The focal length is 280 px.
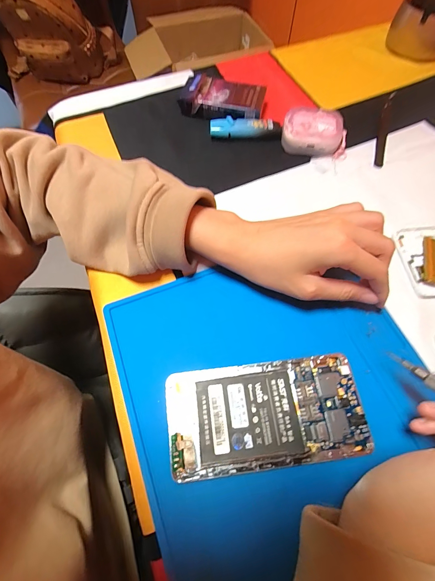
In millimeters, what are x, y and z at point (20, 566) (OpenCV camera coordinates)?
(-161, 225, 233)

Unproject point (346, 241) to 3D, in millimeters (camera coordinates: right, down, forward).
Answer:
(89, -33, 195)

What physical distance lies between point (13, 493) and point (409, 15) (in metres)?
0.721

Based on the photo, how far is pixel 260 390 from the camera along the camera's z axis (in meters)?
0.217

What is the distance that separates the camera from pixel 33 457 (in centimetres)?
27.7

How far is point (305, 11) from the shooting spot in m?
1.122

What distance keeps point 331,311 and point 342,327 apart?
0.053 ft

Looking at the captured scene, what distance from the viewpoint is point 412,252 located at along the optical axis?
27.1 cm

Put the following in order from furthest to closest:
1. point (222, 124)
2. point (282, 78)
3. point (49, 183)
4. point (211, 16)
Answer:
1. point (211, 16)
2. point (282, 78)
3. point (222, 124)
4. point (49, 183)

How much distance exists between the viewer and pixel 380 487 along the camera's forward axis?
0.145m

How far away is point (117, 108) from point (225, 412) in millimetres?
402

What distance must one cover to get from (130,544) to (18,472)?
0.547 feet

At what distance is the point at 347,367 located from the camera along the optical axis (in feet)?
0.722

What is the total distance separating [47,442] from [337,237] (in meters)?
0.329

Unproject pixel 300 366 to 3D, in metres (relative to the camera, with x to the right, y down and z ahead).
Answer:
(0.064, 0.059, 0.220)

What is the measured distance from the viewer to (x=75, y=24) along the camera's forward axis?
0.802 meters

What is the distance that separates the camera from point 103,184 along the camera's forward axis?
0.782 ft

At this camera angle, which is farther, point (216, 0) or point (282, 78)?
point (216, 0)

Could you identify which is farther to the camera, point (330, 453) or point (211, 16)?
point (211, 16)

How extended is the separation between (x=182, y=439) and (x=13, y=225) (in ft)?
0.765

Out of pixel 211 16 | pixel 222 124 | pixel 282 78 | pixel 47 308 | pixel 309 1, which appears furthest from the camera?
pixel 309 1

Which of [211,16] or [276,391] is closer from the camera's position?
[276,391]

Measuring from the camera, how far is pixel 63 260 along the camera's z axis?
44.7cm
